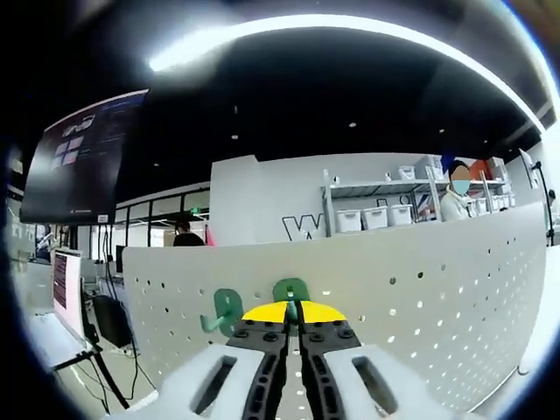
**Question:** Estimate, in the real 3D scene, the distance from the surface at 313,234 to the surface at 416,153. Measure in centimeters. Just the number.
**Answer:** 244.8

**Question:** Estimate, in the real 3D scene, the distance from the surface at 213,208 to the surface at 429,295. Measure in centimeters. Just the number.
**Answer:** 294.1

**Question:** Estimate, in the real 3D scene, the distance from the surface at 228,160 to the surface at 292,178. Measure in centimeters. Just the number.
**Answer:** 114.7

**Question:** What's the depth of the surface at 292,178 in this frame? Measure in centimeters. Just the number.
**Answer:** 282.1

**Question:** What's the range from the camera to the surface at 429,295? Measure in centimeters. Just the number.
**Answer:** 10.8

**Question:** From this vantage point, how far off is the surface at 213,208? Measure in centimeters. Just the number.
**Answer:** 273.4

